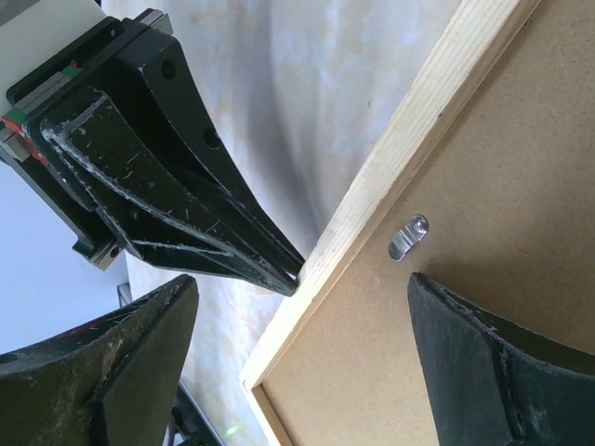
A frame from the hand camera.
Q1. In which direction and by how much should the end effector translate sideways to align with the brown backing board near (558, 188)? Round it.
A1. Right 3 inches.

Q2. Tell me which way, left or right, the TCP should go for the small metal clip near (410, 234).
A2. Right.

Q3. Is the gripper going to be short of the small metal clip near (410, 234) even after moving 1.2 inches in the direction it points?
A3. Nope.

